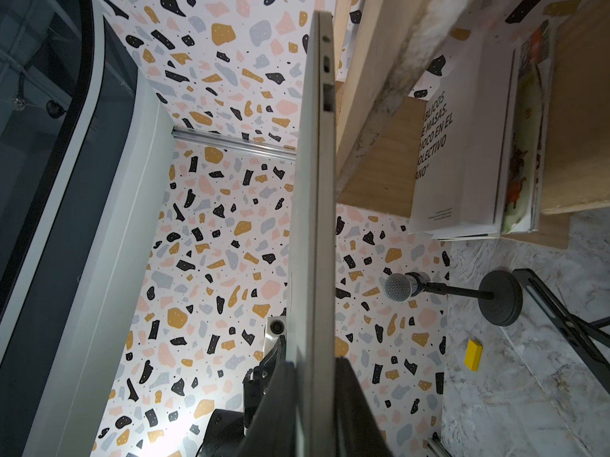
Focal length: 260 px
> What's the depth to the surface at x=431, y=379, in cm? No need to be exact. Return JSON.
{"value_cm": 77}
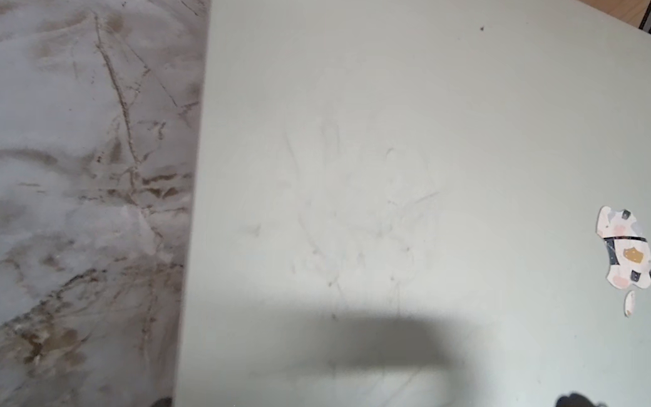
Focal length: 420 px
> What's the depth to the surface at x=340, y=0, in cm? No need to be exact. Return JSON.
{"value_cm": 12}
